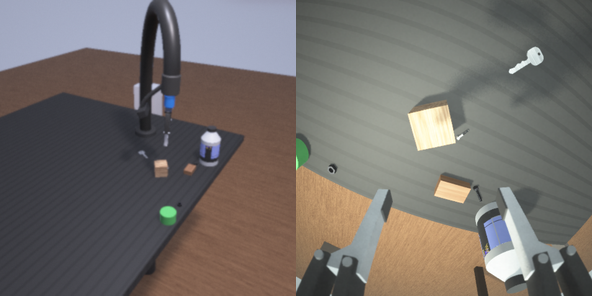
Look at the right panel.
Gripper needs to go left or right to reach the bolt @ 461,134? Tell me briefly.
Answer:
Right!
what is distance of the bottle to the camera
In mm, please. Answer in a sentence.
Answer:
It's 188 mm away.
Give the lateral move that would center the gripper on the block @ 452,189. In mm, please. Tell me briefly.
Answer:
From here, 11 mm right.
For alignment with the bottle, would you move the gripper left or right? Answer in a sentence.
Answer:
It's right for the bottle.
fingertips to the nut under 100 mm?
Answer:
nope
lateral offset of the key from the gripper fingers in mm? Tell me briefly.
Answer:
Roughly 108 mm right.
